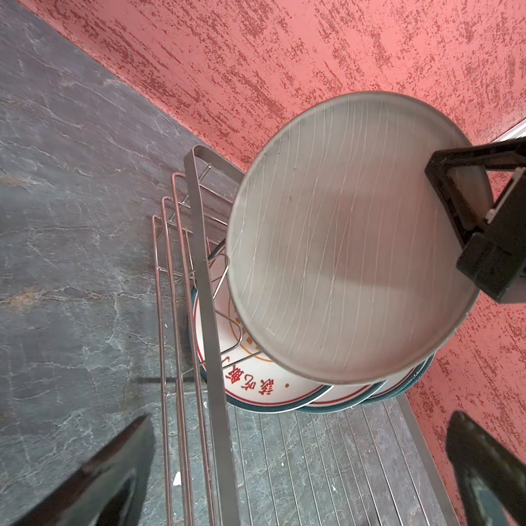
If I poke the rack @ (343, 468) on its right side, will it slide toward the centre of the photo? Yes.
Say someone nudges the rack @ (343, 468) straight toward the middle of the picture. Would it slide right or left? Left.
